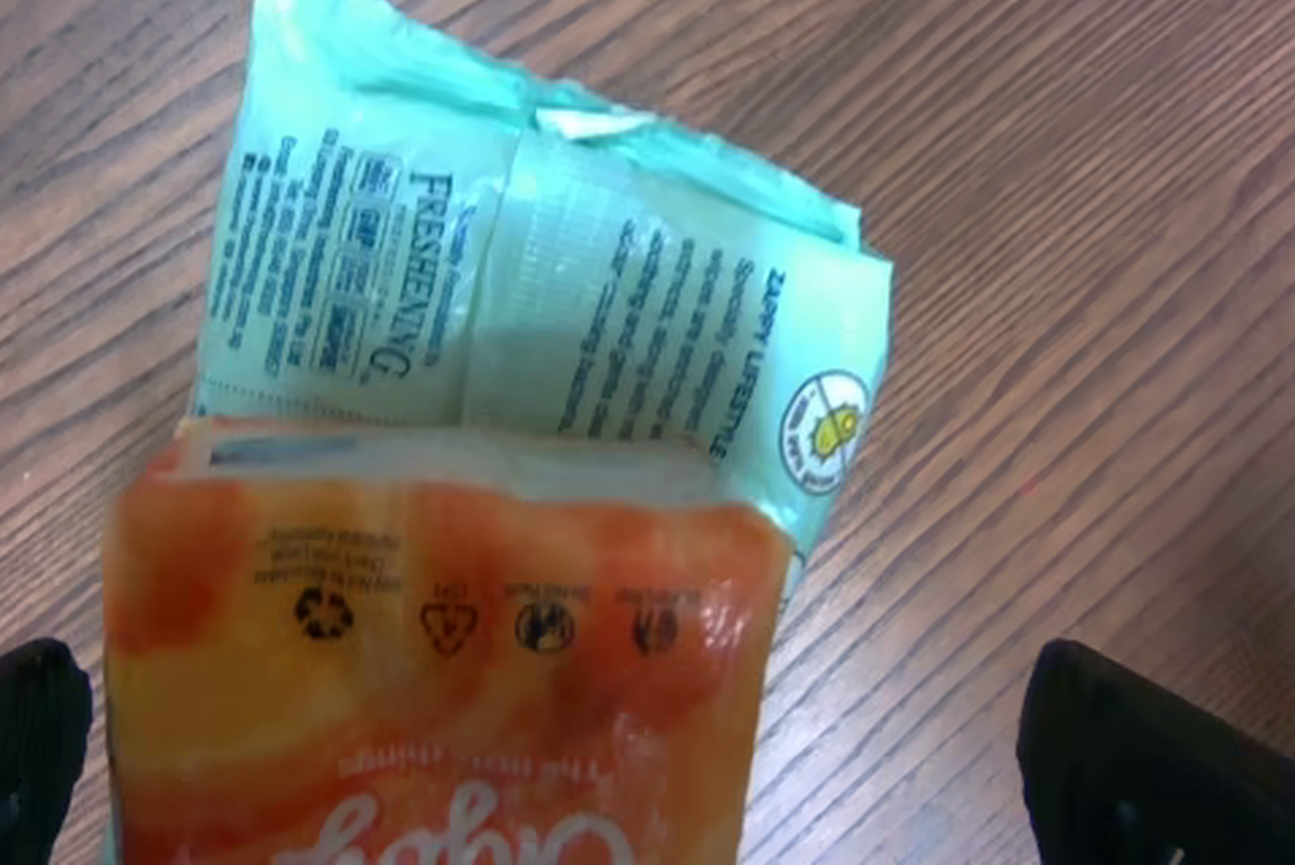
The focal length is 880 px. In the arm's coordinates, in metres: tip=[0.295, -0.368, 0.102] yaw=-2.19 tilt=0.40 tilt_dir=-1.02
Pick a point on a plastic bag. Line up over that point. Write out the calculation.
Plastic bag: at (516, 258)
Where the gripper would land: (531, 690)
Offset right in the image ≈ -0.003 m
Offset up in the image ≈ 0.046 m
Image right, in the arm's axes = (cos(yaw), sin(yaw)) = (cos(-2.19), sin(-2.19)) = (-0.580, -0.814)
Image up, in the arm's axes = (-sin(yaw), cos(yaw)) = (0.814, -0.580)
Move = offset right · image right + offset up · image up = -0.003 · (-0.580, -0.814) + 0.046 · (0.814, -0.580) = (0.039, -0.024) m
Target = tip + move = (0.295, -0.368) + (0.039, -0.024) = (0.334, -0.392) m
Length of the move = √(0.039² + (-0.024)²) = 0.046 m
Already lined up (within 0.02 m)? 0.046 ≥ 0.02, so no
